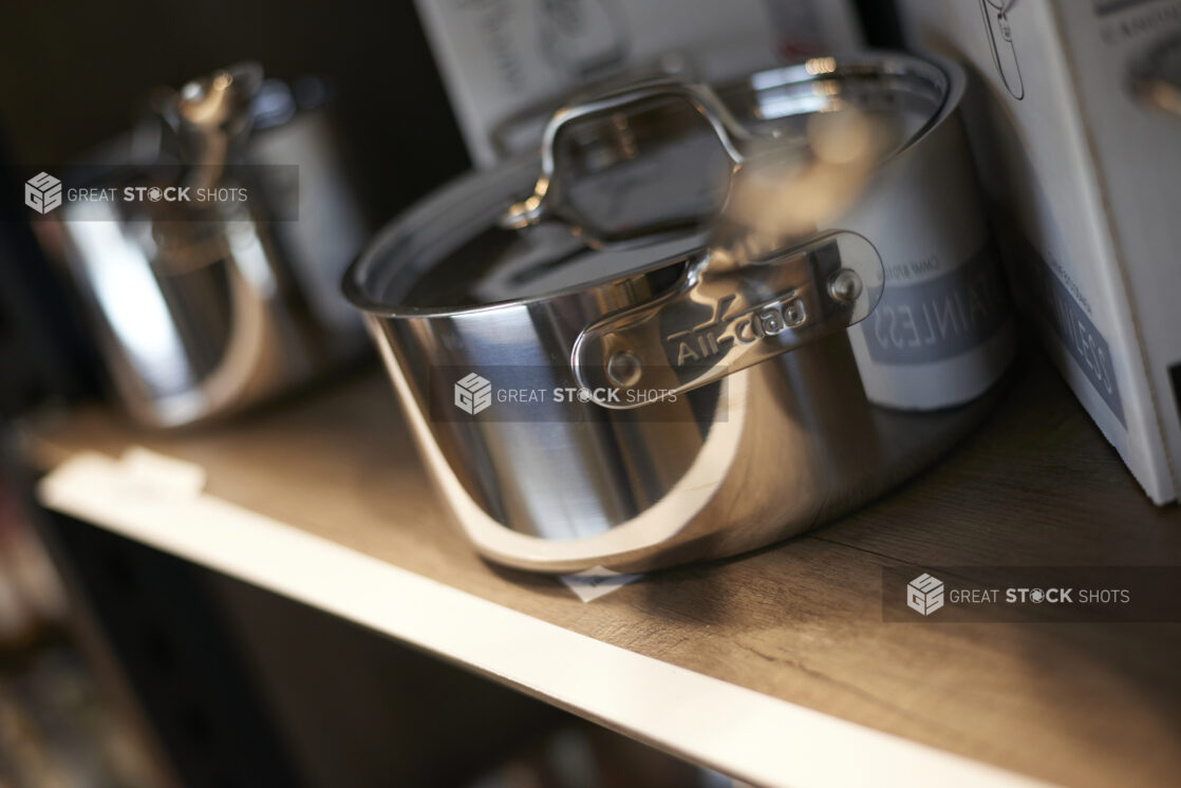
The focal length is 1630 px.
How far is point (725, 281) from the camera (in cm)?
47.6
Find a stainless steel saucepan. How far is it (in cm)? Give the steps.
Pixel: (693, 315)
Edge pixels: (410, 418), (981, 210)
Size in pixels = √((981 - 410)² + (418 - 210)²) = 608 px
Actual size ≈ 18.8 cm
Distance = focal length × actual size / size in pixels = 1630 × 18.8 / 608 = 50.4 cm
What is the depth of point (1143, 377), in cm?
46.1
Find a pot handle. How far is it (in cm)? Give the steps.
Pixel: (729, 318)
Edge pixels: (576, 377), (880, 259)
Size in pixels = √((880 - 576)² + (377 - 259)²) = 326 px
Actual size ≈ 9.6 cm
Distance = focal length × actual size / size in pixels = 1630 × 9.6 / 326 = 48.0 cm
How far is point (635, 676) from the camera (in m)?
0.483
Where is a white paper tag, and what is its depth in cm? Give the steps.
Pixel: (162, 472)
Edge pixels: (119, 461), (204, 486)
Size in pixels = √((204 - 119)² + (486 - 461)²) = 89 px
Actual size ≈ 4.1 cm
Distance = focal length × actual size / size in pixels = 1630 × 4.1 / 89 = 75.1 cm
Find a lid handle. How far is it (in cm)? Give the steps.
Pixel: (608, 107)
Edge pixels: (500, 222), (717, 97)
Size in pixels = √((717 - 500)² + (222 - 97)²) = 250 px
Actual size ≈ 8.7 cm
Distance = focal length × actual size / size in pixels = 1630 × 8.7 / 250 = 56.7 cm
